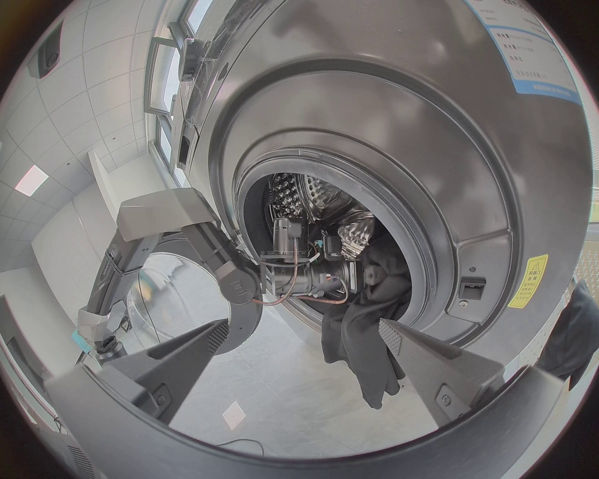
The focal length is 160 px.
- At what distance from the camera does point 190,268 appear (millimetres)? Format: JSON
- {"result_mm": 320}
- Compute the depth of point 326,131 in camera coordinates. In millimetres, please. Format: JSON
- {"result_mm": 107}
- I'd like to know how much farther point 167,157 is than point 392,231 from where the camera is. In millimetres, please. Format: JSON
- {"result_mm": 2537}
- How far back from the lens is point 161,241 (millimetres)? Format: JSON
- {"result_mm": 289}
- How far off is point 204,174 from whoever took this picture (millimetres)? Format: JSON
- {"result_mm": 266}
- Estimate how far from the lens point 411,320 is. In millimetres, please. Format: JSON
- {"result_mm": 155}
